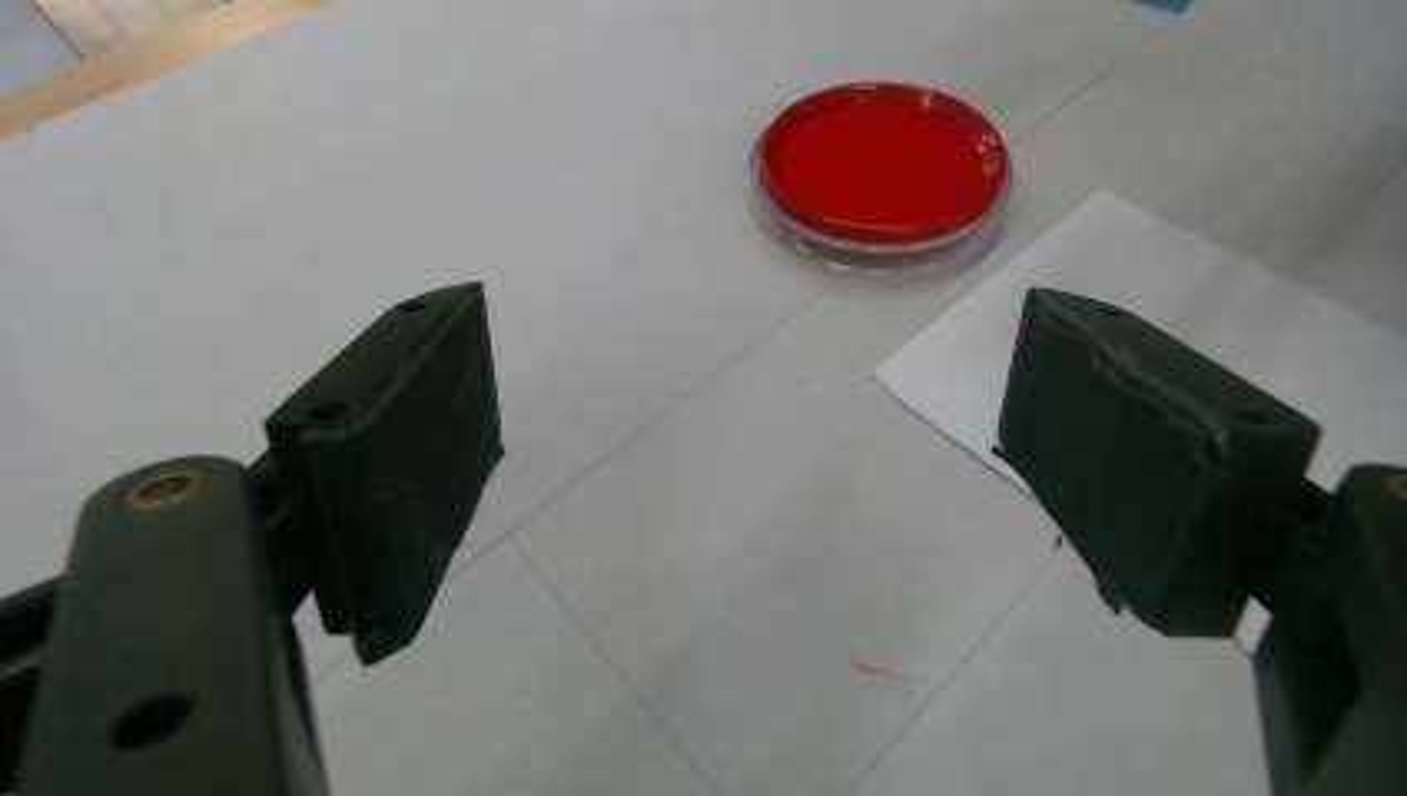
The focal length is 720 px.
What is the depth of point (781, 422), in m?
0.19
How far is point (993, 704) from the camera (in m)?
0.14
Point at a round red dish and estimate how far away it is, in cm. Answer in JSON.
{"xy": [881, 164], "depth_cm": 22.4}
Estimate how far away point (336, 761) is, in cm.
14.6
